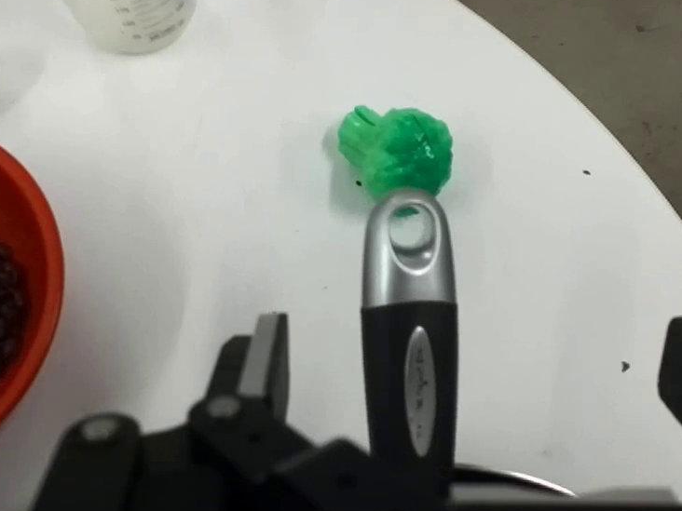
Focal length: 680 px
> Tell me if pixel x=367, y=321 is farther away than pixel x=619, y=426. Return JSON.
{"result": false}
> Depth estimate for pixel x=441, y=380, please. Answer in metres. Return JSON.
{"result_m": 0.205}
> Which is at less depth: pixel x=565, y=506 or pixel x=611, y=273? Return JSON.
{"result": "pixel x=565, y=506"}
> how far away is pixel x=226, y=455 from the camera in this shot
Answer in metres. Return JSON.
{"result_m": 0.104}
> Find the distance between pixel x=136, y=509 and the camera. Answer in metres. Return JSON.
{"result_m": 0.097}
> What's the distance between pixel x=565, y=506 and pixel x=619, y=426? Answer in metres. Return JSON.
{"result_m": 0.277}
